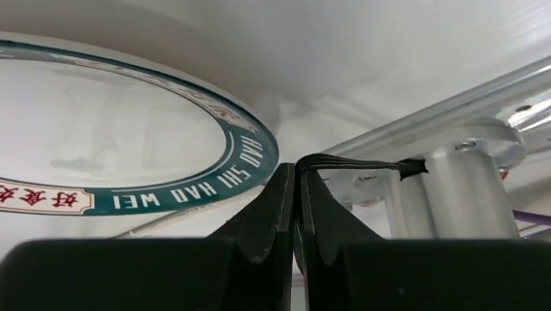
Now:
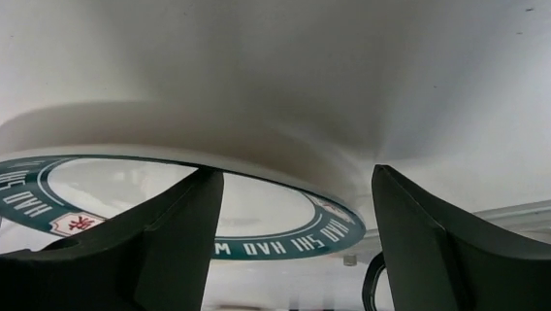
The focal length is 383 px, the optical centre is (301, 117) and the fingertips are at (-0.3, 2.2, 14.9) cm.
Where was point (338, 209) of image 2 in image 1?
[235, 113]
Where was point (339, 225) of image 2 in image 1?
[252, 143]
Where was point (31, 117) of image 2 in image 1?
out of view
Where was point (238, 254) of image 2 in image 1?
[168, 203]
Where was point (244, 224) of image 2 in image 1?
[161, 165]
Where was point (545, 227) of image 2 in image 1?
[478, 117]
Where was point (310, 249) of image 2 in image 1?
[239, 183]
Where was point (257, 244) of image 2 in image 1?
[185, 189]
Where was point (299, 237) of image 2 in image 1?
[223, 172]
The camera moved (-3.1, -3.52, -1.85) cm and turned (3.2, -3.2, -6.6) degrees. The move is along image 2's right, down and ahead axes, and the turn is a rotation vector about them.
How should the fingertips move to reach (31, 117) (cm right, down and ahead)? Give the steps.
In image 1: out of view, so can't triangulate
Depth by eye: about 12.9 cm
Right of the camera = (x - centre x) * depth / focal length = (31 - 301) * 12.9 / 383 = -9.1 cm
Down from the camera = (y - centre y) * depth / focal length = (117 - 117) * 12.9 / 383 = 0.0 cm
From the fingertips = (right, down, depth) - fingertips = (-9.1, 0.0, 12.9) - (-0.3, 2.2, 14.9) = (-8.8, -2.2, -2.0) cm
Between the fingers? no
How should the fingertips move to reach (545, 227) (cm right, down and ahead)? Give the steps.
In image 1: (478, 117)
Lens distortion: small
With the camera's turn undone = (478, 117) rotated by (-3.2, 3.2, 6.6) degrees = (503, 161)
Shift in y = 161 - 227 = -66 px
Pixels from centre = 161 - 117 = 44 px
Depth = (focal length * move down - pixels from centre * move ahead) / shift = (383 * (-3.52) - 44 * (-1.85)) / (-66) = (-1348.16 - (-81.4)) / (-66) = -1266.76 / (-66) = 19.2 cm
Right of the camera: about 12.4 cm
Down from the camera: about 5.6 cm
From the fingertips = (right, down, depth) - fingertips = (12.4, 5.6, 19.2) - (-0.3, 2.2, 14.9) = (12.7, 3.4, 4.3) cm
Between the fingers? no
